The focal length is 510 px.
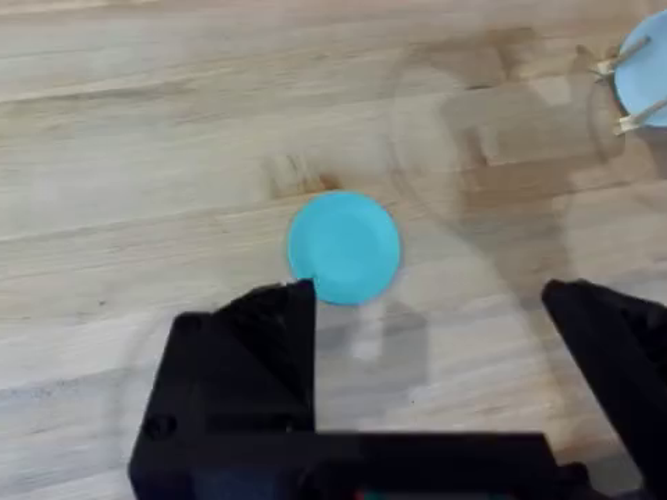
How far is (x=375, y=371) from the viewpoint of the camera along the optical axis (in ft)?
1.65

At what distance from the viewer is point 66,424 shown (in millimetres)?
454

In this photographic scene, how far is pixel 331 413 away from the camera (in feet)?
1.61

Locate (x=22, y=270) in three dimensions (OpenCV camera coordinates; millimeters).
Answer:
(-293, 19, 467)

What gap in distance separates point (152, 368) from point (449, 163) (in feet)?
1.21

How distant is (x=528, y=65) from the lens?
0.58 metres

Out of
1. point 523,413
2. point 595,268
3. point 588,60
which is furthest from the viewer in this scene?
point 588,60

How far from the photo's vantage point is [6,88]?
1.609 feet

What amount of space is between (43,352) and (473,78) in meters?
0.52

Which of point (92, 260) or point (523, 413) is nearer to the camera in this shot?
point (92, 260)

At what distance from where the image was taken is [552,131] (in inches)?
22.58

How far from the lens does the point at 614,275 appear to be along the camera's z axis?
0.56 m

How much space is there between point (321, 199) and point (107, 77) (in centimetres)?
25.0

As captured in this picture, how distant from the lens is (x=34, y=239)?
473 millimetres

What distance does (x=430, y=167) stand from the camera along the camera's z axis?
1.788 ft

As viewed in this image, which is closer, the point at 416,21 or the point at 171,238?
the point at 171,238

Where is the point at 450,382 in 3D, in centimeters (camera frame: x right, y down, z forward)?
(11.8, 13.4, 51.4)

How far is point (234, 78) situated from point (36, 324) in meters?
0.31

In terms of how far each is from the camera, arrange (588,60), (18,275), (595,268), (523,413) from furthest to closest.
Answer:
(588,60) → (595,268) → (523,413) → (18,275)

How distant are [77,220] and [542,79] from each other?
52.0cm

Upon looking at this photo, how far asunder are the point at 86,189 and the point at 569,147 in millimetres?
513

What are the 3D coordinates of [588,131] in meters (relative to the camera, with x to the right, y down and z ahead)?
(0.286, -0.133, 0.580)
